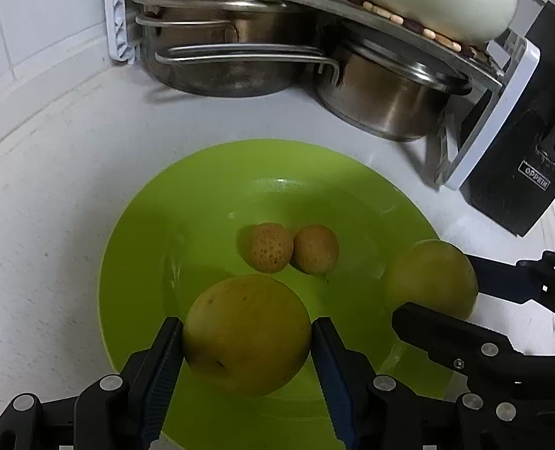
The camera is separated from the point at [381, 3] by 18.5 centimetres.
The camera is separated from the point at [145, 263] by 15.8 centimetres.
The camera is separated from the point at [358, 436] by 6.0 centimetres.
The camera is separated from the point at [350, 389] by 7.4 centimetres.
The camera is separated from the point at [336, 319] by 17.0 centimetres.
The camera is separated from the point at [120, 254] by 15.4 centimetres.
